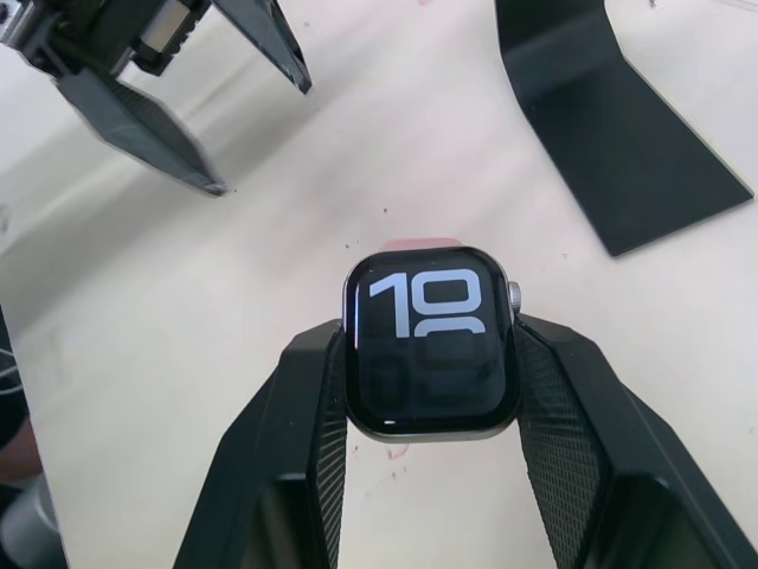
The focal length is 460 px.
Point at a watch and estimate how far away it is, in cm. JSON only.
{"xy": [428, 313], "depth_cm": 9.1}
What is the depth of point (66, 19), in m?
0.132
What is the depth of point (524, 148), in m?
0.214
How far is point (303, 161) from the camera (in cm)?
25.6
